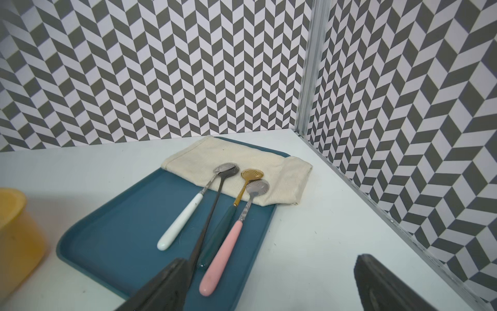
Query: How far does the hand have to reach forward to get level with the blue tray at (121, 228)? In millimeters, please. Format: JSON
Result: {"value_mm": 106}
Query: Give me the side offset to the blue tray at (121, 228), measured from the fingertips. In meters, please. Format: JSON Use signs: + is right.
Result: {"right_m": -0.183}
